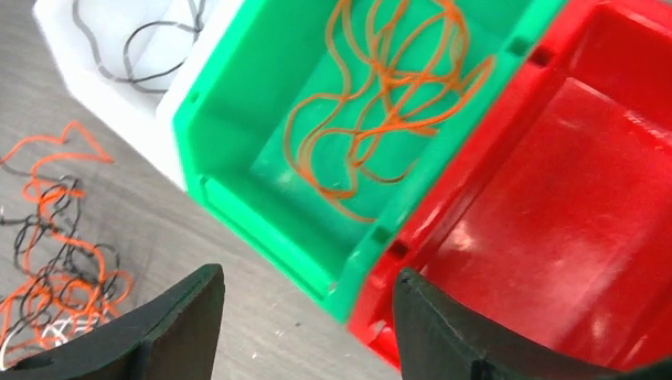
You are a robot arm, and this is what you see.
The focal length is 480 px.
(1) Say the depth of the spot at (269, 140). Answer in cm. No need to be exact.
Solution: 30
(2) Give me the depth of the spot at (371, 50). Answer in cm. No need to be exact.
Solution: 28
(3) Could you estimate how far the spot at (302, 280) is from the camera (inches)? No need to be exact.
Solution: 10
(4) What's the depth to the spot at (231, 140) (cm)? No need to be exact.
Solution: 26
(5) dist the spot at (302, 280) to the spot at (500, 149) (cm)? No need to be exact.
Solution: 11
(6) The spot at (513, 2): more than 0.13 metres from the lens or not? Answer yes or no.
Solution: yes
